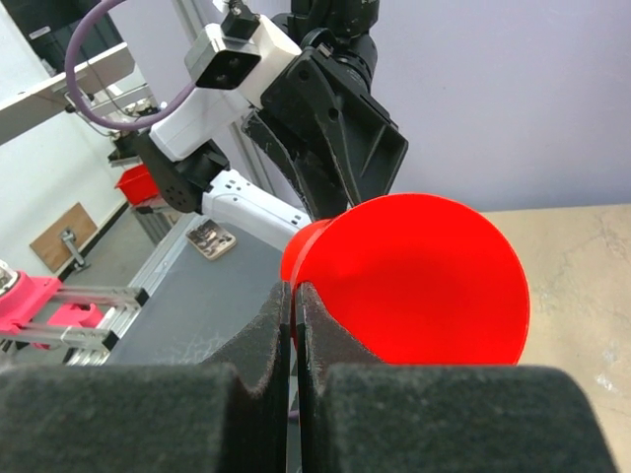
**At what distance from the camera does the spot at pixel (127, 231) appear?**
Roughly 289.6cm

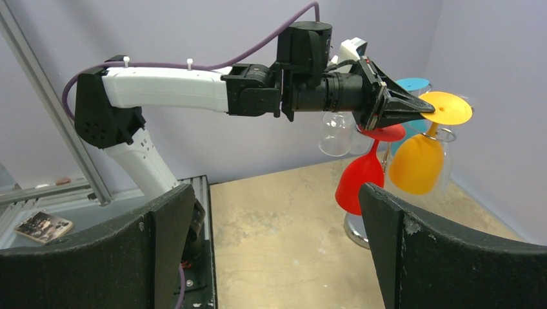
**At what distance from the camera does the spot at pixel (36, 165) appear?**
Roughly 79.4cm

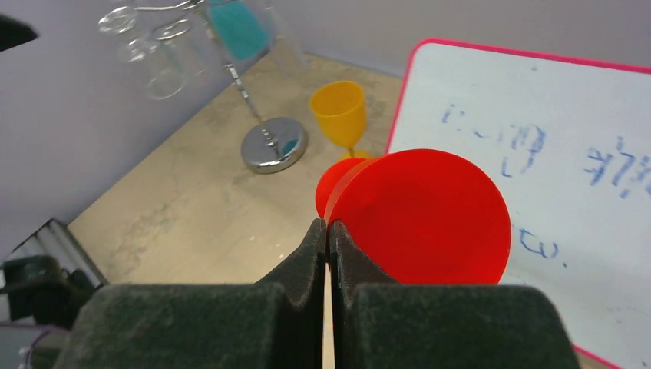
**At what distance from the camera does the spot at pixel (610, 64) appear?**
Roughly 31.8cm

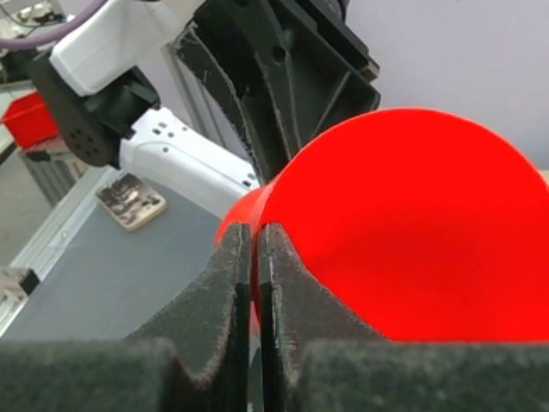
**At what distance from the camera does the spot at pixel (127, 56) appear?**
Roughly 50.1cm

